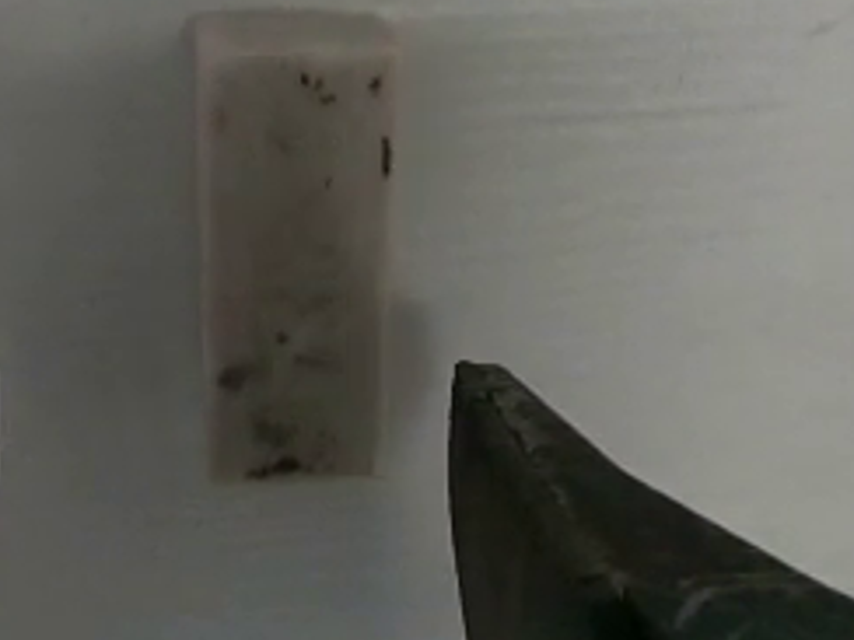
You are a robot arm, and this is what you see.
Prompt: I'm wondering whether the small tan eraser is less wide than 0.043 m.
Response: Yes

Prompt: how long is the thing, the small tan eraser
Response: Approximately 0.052 m

Prompt: How far into the scene is the small tan eraser, counting from the camera?
Response: Approximately 0.138 m

